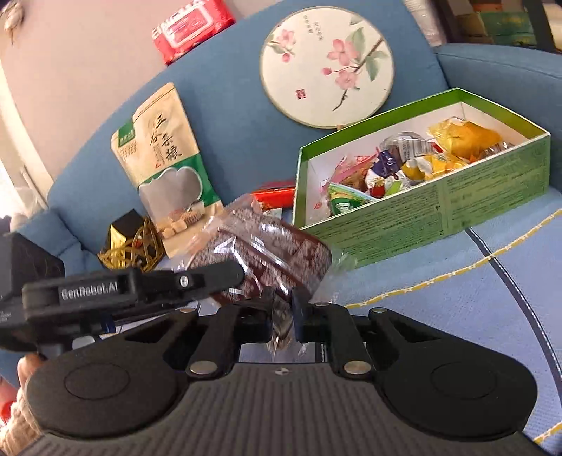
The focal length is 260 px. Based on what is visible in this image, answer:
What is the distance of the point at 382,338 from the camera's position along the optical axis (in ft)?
0.238

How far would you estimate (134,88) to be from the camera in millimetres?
477

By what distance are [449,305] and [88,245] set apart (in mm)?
804

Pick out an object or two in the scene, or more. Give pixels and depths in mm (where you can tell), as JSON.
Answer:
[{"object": "gold wire basket", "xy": [129, 246]}, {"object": "large beige-and-green pouch", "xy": [164, 165], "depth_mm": 406}, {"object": "open green box", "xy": [439, 213], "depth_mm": 202}, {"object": "round flowered fan", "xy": [325, 66], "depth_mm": 335}]

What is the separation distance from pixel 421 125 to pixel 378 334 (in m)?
0.371

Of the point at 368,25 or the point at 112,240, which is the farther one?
the point at 112,240

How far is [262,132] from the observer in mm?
414

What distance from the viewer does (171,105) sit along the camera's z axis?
1.268 ft

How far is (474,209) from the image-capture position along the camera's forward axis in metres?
0.194

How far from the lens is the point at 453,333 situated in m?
0.145

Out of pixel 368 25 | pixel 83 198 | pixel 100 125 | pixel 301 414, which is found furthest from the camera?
pixel 83 198

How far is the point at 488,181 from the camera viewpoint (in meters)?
0.174

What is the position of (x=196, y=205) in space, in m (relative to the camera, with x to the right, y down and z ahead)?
(-0.148, -0.040, 0.429)

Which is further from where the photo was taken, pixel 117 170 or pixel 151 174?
pixel 117 170

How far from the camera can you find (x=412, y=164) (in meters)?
0.261

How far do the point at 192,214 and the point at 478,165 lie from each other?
1.338ft

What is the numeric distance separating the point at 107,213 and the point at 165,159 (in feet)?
0.918

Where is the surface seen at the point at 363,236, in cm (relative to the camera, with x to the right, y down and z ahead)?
(7.1, 0.7, 22.6)
